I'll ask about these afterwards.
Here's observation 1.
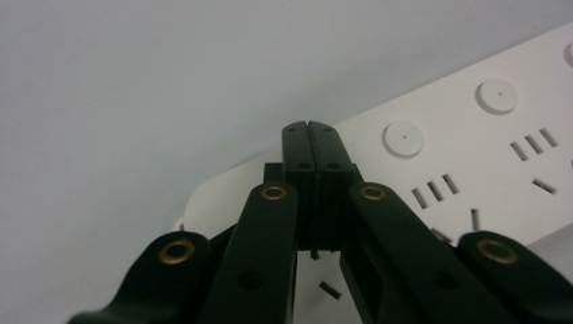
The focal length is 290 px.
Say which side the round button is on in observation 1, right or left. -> right
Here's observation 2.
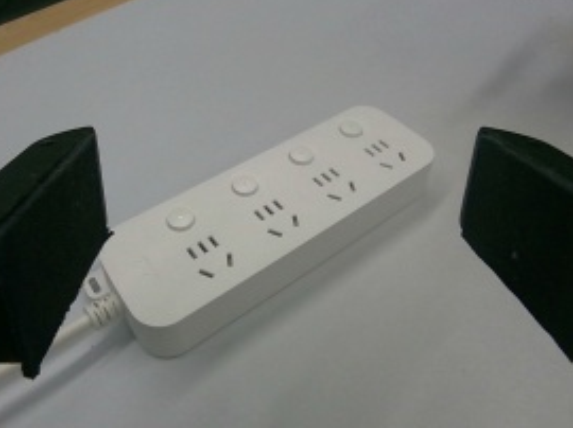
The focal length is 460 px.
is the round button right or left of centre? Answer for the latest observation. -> left
